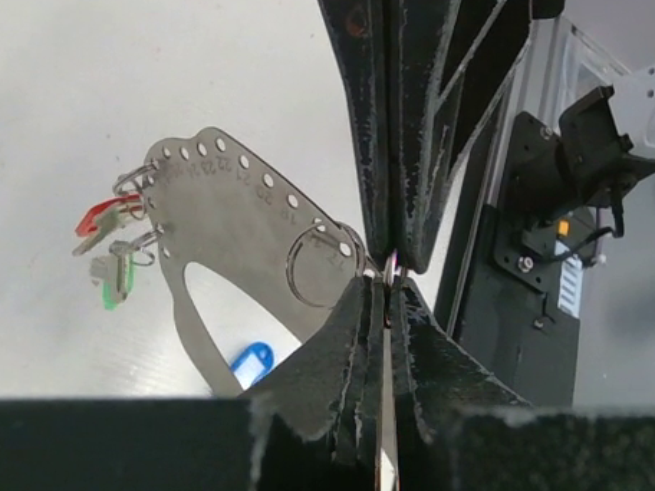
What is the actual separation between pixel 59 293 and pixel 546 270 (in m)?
0.40

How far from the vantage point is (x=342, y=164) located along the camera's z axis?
19.85 inches

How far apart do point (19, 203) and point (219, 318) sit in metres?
0.14

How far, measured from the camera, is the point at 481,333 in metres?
0.51

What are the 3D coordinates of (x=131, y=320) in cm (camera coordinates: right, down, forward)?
(-11.5, 4.4, 38.9)

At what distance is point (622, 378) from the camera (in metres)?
0.57

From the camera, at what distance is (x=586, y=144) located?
502 mm

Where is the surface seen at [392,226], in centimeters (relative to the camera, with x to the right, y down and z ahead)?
(1.4, -0.4, 13.4)

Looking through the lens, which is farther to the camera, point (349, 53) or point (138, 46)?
point (138, 46)

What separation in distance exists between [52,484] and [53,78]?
435 millimetres

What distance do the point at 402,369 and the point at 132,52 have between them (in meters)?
0.42

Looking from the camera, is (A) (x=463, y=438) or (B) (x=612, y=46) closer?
(A) (x=463, y=438)

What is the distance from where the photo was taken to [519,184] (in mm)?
583

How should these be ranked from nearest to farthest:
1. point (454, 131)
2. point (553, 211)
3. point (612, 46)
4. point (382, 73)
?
1. point (382, 73)
2. point (454, 131)
3. point (553, 211)
4. point (612, 46)

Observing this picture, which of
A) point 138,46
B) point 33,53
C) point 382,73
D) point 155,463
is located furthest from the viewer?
point 138,46

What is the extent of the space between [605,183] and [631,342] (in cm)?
18.3

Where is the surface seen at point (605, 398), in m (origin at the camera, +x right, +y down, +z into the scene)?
(0.254, 0.140, 0.552)

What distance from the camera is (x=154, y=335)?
39.2 centimetres

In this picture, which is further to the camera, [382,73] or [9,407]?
[382,73]

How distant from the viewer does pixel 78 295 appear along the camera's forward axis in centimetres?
38.1

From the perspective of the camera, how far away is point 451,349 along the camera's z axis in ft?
0.32

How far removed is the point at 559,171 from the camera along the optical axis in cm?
53.9

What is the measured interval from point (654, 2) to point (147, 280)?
25.16 inches
